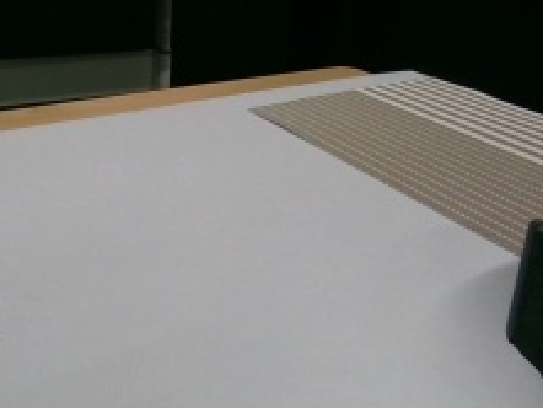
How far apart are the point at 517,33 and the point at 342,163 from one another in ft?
2.33

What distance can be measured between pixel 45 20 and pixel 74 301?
156.5 centimetres

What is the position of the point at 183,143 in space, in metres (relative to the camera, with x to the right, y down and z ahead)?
(-0.073, -0.049, 0.433)

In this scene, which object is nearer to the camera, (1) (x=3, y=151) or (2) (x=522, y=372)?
(2) (x=522, y=372)

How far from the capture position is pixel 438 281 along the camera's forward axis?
1.028 ft

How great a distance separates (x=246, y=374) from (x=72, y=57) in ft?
5.40

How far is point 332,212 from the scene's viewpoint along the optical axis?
0.36 m

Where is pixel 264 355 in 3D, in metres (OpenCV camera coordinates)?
(-0.004, 0.068, 0.241)

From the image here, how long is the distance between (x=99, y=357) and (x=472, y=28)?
1.03m

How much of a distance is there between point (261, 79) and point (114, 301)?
0.44 metres

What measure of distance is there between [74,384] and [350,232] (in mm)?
196

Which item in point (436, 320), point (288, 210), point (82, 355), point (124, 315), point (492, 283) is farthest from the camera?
point (288, 210)

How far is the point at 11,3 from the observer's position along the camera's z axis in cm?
148.3

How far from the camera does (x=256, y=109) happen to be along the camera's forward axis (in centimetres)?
52.0

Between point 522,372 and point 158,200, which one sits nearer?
point 522,372

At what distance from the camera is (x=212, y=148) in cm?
43.0

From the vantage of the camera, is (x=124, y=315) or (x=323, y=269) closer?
(x=124, y=315)

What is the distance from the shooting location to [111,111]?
495 millimetres

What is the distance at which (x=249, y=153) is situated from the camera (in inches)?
16.91

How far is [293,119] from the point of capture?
0.51m

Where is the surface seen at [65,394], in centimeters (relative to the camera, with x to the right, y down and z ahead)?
(-8.2, 7.6, 20.1)

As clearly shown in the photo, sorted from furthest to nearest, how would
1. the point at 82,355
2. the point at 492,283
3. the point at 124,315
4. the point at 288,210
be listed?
the point at 288,210 → the point at 492,283 → the point at 124,315 → the point at 82,355

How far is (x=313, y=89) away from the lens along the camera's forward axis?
59.9 cm
